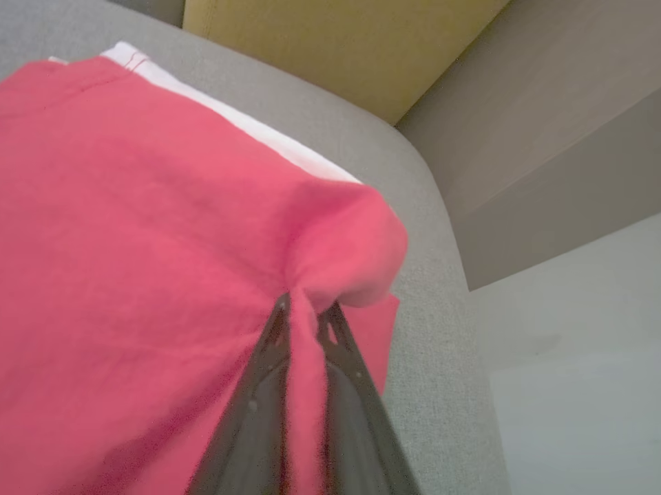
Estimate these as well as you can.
The depth of the point at [434, 302] is 28.9 cm.
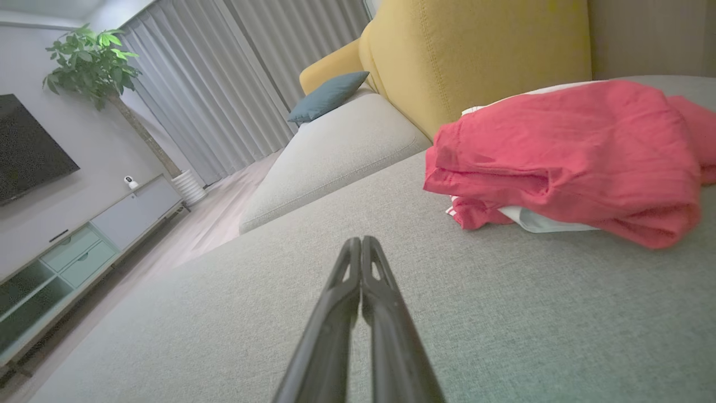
The depth of the potted plant at pixel [90, 62] is 249.2 cm.
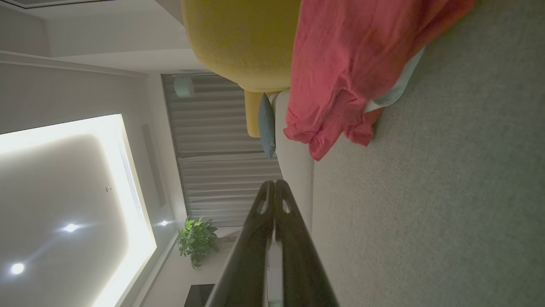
The depth of the point at [405, 45] is 11.4 cm.
